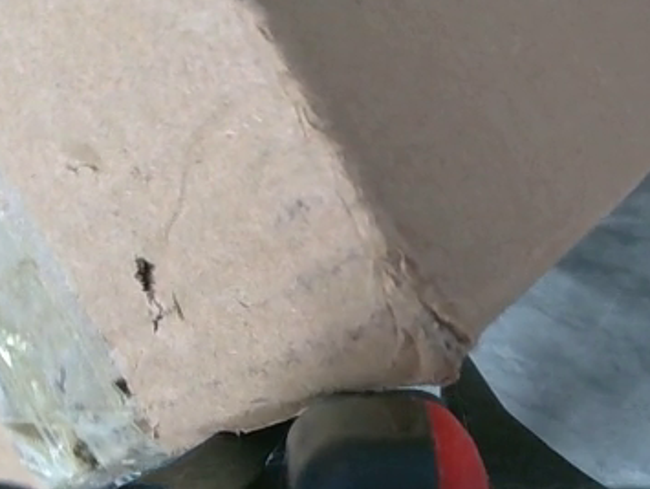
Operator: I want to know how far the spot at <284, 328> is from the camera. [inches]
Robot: 3.5
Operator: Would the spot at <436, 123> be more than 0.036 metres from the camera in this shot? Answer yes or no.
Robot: yes
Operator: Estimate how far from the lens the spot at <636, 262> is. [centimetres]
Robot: 15.7
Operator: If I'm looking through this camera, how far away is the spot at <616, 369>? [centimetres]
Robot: 17.0
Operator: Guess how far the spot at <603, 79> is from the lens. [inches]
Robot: 4.3
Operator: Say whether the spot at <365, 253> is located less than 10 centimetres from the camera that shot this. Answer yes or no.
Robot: yes
